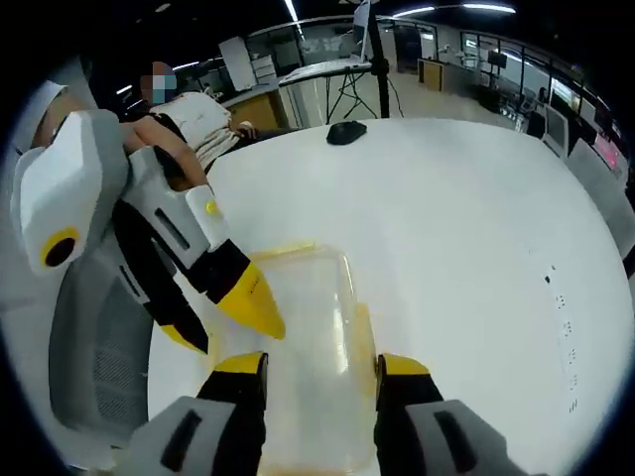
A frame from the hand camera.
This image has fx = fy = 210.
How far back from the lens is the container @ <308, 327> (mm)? 204
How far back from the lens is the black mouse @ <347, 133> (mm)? 380
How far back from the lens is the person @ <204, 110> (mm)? 705
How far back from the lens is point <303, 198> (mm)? 314
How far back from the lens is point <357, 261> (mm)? 235
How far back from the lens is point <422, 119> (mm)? 428
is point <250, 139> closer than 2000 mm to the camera yes
